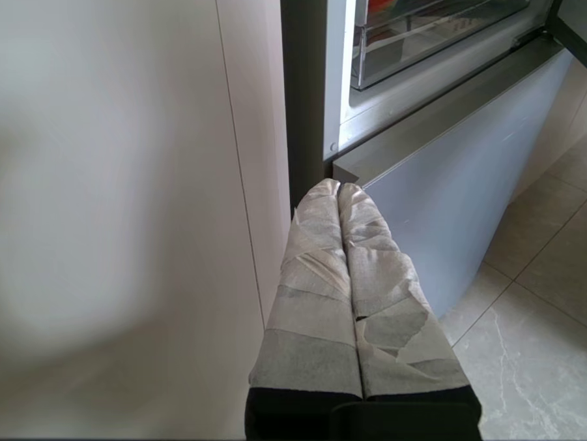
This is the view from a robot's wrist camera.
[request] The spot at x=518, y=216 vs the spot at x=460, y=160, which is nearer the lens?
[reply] the spot at x=460, y=160
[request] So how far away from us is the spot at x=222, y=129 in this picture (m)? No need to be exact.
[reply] 0.4 m
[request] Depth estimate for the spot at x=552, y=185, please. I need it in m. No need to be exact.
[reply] 1.6 m
